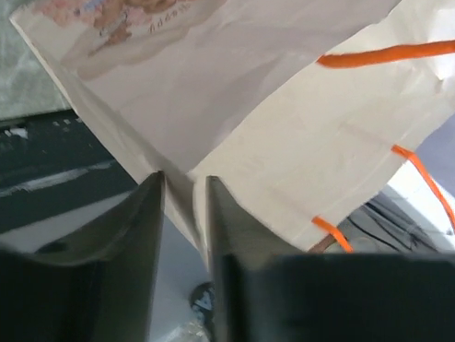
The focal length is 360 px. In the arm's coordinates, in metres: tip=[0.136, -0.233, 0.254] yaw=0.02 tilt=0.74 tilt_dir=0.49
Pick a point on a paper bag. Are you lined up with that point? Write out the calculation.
Paper bag: pixel (184, 48)
Where the gripper would land if it went straight down: (16, 38)
Error right in the picture ≈ 0.026 m
Error up in the picture ≈ 0.041 m, after correcting for the viewing angle (in raw pixels, the point is below the landing spot)
Picture right, in the arm's axes = (cos(yaw), sin(yaw)) = (cos(0.02), sin(0.02)) = (1.000, 0.020)
Picture up, in the arm's axes = (-sin(yaw), cos(yaw)) = (-0.020, 1.000)
Move = error right × picture right + error up × picture up = 0.026 × (1.000, 0.020) + 0.041 × (-0.020, 1.000) = (0.025, 0.042) m
Target = tip + move = (0.136, -0.233) + (0.025, 0.042) = (0.161, -0.191) m
Length of the move = √(0.025² + 0.042²) = 0.049 m
Lined up (within 0.02 m)? 0.049 ≥ 0.02, so no
